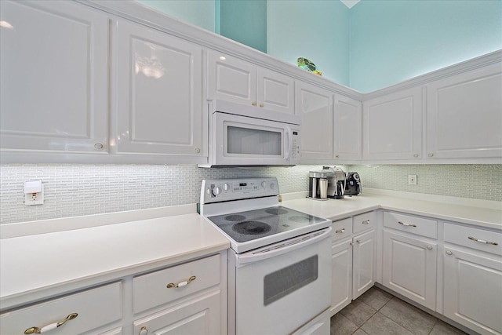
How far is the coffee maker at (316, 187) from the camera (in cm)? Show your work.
Edges: (318, 171), (318, 199)
Actual span ≈ 30.7 cm
Span in pixels = 199 − 171 = 28 px
Focal length ≈ 190 px
Distance = focal length × actual span / span in pixels = 190 × 30.7 / 28 = 208.3 cm
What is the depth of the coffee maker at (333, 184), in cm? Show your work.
Edges: (333, 166), (333, 198)
Actual span ≈ 35.6 cm
Span in pixels = 198 − 166 = 32 px
Distance = focal length × actual span / span in pixels = 190 × 35.6 / 32 = 211.4 cm
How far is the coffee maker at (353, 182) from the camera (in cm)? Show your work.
Edges: (352, 171), (352, 195)
Actual span ≈ 29.7 cm
Span in pixels = 195 − 171 = 24 px
Distance = focal length × actual span / span in pixels = 190 × 29.7 / 24 = 235.1 cm
